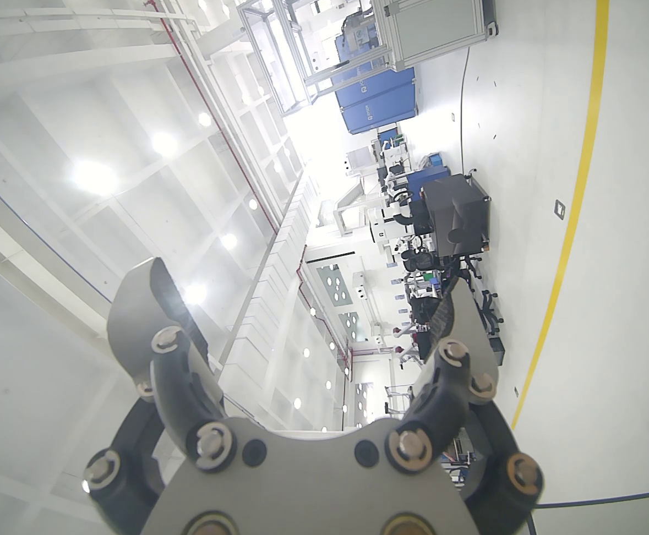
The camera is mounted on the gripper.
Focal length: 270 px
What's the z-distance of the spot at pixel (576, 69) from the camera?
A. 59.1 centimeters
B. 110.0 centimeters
B. 110.0 centimeters
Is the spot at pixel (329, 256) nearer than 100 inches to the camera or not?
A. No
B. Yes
A. No
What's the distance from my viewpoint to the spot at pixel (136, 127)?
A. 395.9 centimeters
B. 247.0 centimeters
A. 395.9 centimeters
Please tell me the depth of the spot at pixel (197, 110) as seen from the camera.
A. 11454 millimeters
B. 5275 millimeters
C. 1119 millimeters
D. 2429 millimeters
B. 5275 millimeters
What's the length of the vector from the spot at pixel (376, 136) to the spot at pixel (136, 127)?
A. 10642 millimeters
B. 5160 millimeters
B. 5160 millimeters
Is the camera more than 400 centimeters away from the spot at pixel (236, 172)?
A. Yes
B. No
A. Yes
